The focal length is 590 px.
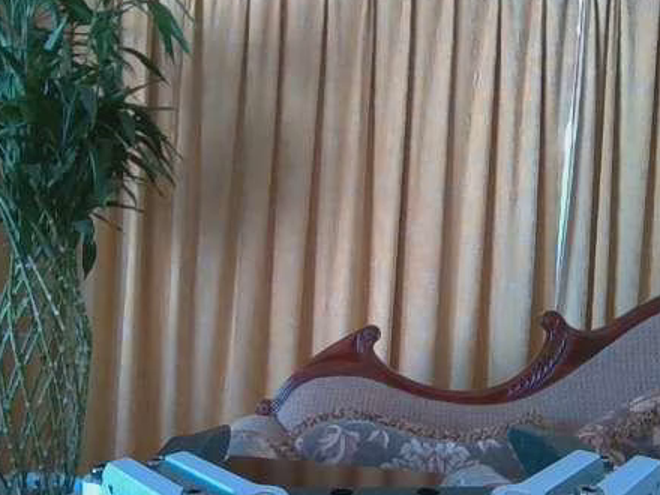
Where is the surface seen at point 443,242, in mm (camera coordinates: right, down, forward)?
(449, -17, 2340)

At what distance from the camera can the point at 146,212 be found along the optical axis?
8.149 ft

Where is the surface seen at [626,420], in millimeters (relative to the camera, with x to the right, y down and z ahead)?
(780, 456, 1494)

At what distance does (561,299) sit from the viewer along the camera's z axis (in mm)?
2257

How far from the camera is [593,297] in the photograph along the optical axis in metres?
2.269

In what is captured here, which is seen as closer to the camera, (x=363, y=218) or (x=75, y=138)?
(x=75, y=138)

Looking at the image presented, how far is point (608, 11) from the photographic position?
235.3cm

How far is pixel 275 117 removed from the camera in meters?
2.458

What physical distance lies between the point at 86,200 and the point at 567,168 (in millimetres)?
1738

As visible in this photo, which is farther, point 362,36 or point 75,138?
point 362,36

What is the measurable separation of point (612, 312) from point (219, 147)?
5.592ft

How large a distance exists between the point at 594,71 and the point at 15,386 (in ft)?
7.629

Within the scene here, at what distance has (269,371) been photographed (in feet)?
7.908

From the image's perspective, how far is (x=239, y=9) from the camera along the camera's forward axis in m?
2.501

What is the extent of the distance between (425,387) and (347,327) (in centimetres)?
59.4

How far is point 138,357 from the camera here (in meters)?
2.429

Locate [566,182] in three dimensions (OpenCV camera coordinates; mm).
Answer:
(916, -250, 2293)

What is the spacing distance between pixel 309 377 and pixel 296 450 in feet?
1.014

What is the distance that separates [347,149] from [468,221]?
0.565 meters

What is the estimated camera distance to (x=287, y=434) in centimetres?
162.5

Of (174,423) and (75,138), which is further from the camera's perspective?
(174,423)
